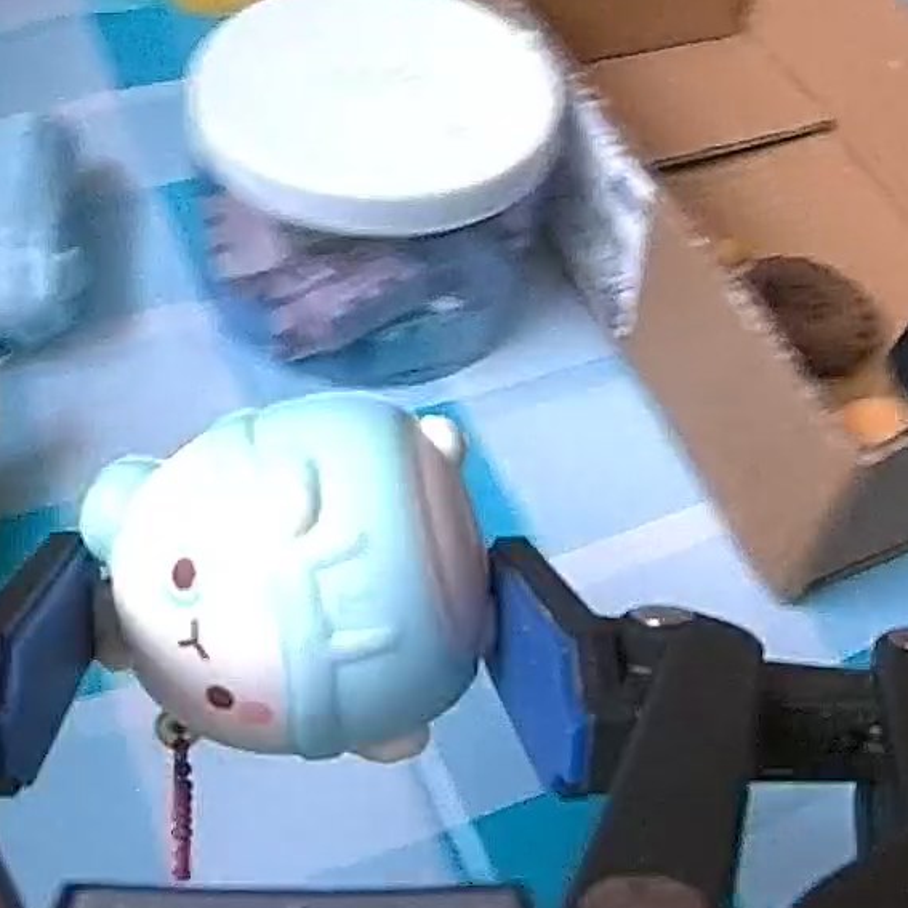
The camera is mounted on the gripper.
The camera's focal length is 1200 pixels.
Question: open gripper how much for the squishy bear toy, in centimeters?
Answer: My estimate is 4.4 cm.

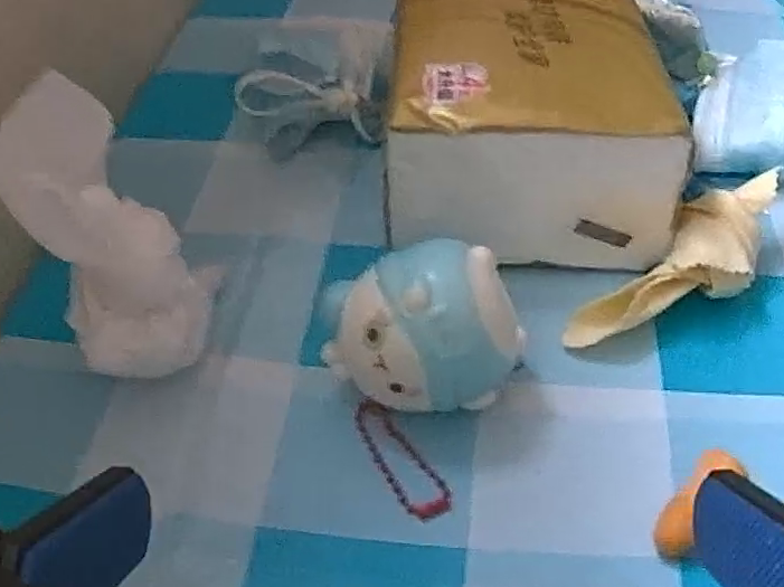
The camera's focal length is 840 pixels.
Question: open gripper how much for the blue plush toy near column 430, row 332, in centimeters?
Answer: My estimate is 5.1 cm.

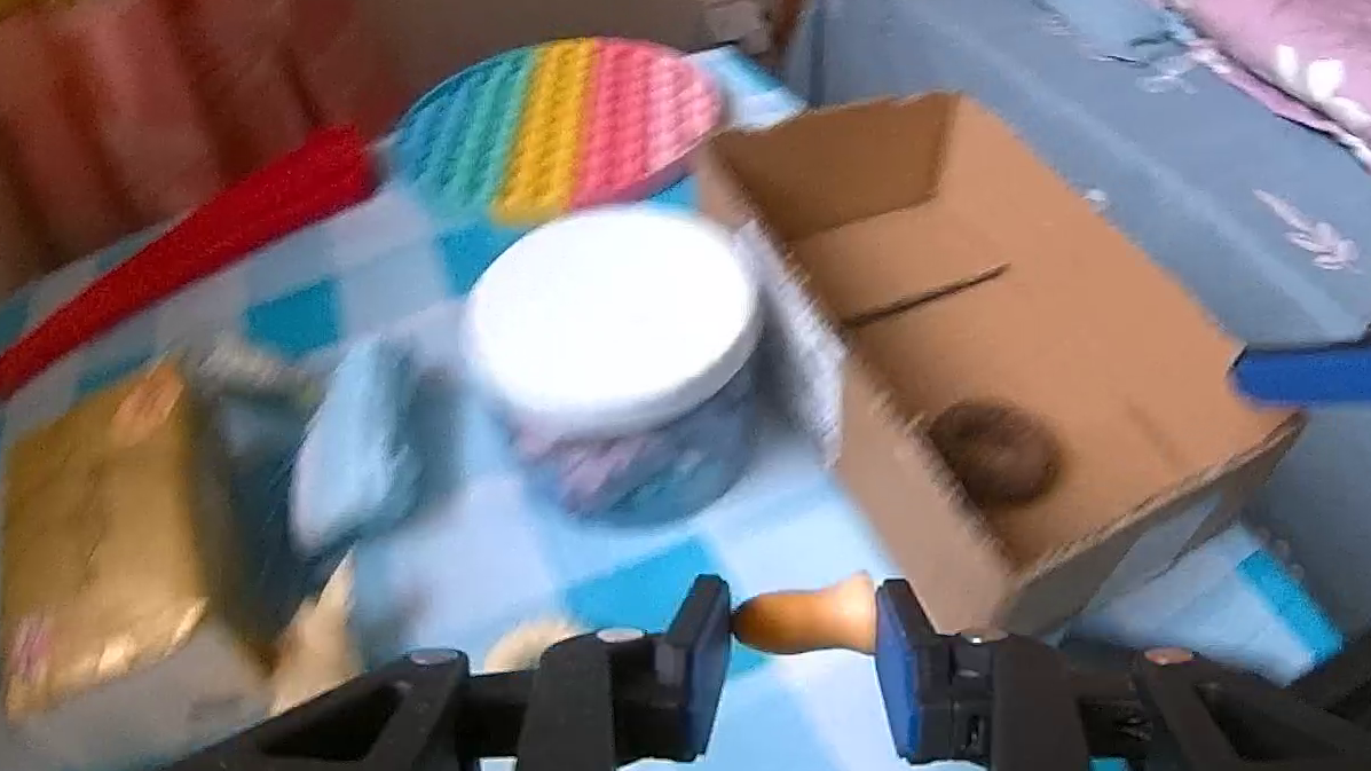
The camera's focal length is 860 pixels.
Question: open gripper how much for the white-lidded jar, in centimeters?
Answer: My estimate is 9.0 cm.

